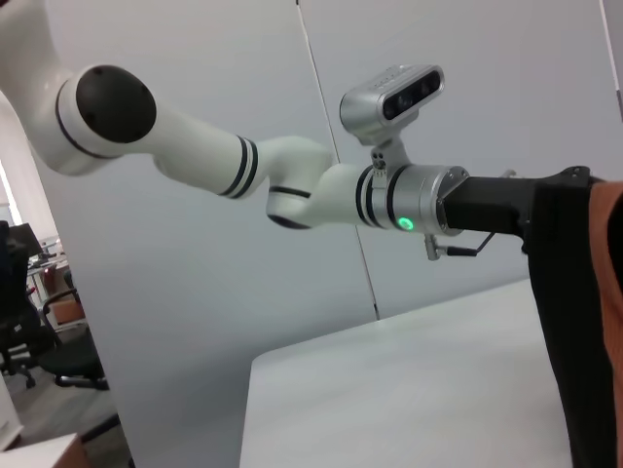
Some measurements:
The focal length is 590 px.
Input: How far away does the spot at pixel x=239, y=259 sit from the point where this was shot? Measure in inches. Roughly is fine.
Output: 33 inches
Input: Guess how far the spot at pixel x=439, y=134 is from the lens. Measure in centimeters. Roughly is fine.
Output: 84 centimeters
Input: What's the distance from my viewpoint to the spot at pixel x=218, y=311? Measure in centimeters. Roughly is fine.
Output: 84 centimeters
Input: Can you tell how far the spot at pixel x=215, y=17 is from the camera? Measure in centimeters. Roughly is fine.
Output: 80 centimeters
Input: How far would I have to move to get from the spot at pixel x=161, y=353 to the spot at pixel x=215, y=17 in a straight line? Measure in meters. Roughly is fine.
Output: 0.47 meters
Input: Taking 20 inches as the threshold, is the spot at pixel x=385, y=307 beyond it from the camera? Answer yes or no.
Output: yes
